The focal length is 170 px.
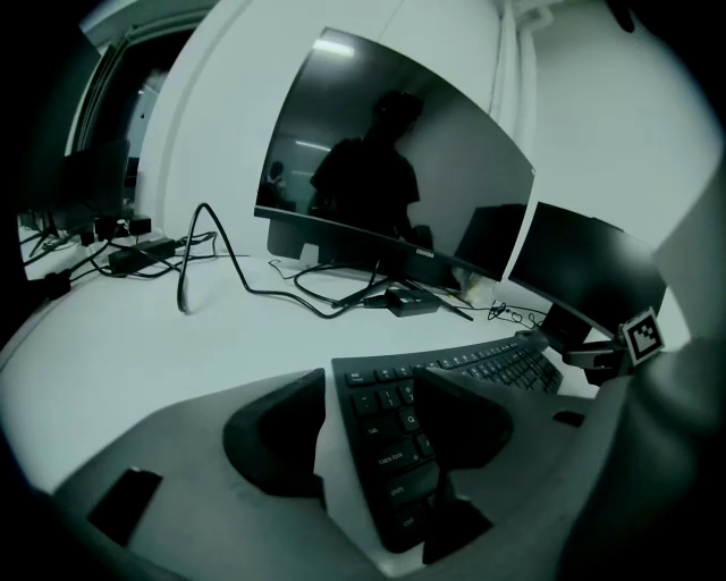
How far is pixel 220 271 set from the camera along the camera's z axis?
0.24m

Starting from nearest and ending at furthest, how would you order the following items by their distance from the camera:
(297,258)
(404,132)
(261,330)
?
1. (261,330)
2. (404,132)
3. (297,258)

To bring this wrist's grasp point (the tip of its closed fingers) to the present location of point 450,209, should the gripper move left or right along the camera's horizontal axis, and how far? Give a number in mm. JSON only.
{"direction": "right", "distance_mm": 161}

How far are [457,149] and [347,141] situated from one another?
8.39 inches

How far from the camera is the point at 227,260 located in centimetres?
29.3

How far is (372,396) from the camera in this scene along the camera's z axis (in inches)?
4.98

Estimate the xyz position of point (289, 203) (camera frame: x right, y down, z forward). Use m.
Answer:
(-0.114, -0.127, 0.229)

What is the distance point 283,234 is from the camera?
32.9 cm

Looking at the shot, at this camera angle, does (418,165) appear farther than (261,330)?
Yes

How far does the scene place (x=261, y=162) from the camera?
32.4cm

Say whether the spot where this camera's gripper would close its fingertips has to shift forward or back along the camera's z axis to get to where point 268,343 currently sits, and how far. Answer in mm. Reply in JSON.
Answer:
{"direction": "forward", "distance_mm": 44}

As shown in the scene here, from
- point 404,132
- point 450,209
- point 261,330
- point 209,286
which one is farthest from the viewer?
point 450,209

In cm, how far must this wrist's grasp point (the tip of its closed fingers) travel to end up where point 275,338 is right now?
11.6

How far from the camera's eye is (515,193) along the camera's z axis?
327 mm

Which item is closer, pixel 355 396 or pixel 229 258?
pixel 355 396

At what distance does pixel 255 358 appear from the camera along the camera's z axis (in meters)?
0.13

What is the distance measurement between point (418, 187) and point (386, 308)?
0.22m

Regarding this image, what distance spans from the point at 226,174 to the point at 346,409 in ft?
1.79

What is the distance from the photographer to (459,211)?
0.31 metres

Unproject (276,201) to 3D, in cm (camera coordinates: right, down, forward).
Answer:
(-13.4, -13.0, 22.2)

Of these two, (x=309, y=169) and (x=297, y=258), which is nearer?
(x=309, y=169)

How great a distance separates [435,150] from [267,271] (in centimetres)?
38.4

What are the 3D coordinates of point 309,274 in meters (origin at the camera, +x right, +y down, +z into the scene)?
(-0.119, -0.030, 0.346)

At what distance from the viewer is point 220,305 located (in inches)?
6.86

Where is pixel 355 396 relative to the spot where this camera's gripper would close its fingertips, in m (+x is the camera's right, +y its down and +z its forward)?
(-0.016, 0.031, 0.010)

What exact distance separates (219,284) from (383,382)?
264 mm

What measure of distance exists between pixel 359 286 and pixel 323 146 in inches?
10.22
